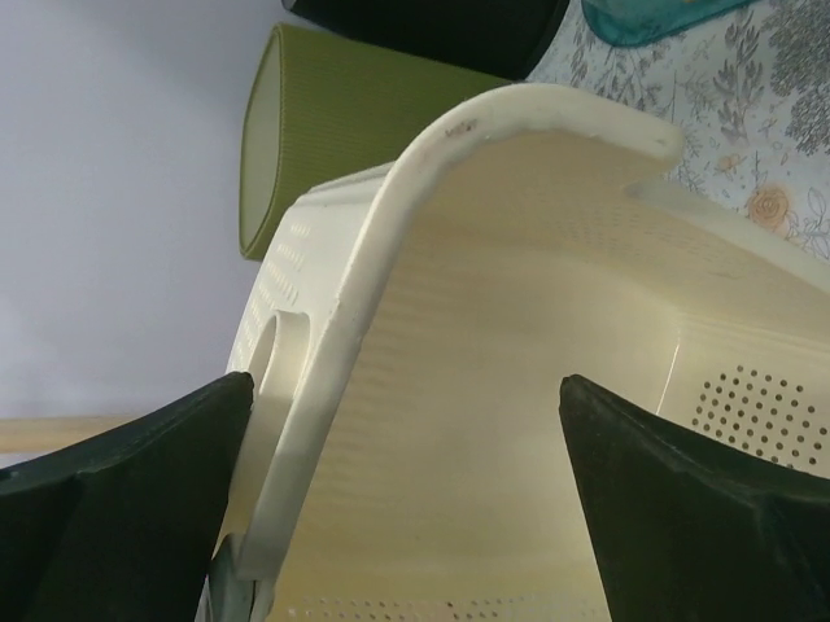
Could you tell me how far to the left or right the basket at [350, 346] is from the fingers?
1.0 centimeters to the left
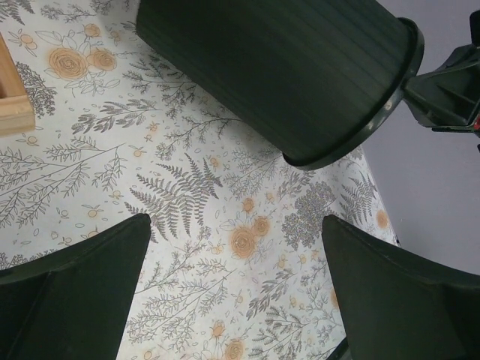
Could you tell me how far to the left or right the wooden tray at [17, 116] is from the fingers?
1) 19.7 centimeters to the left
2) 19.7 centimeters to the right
1
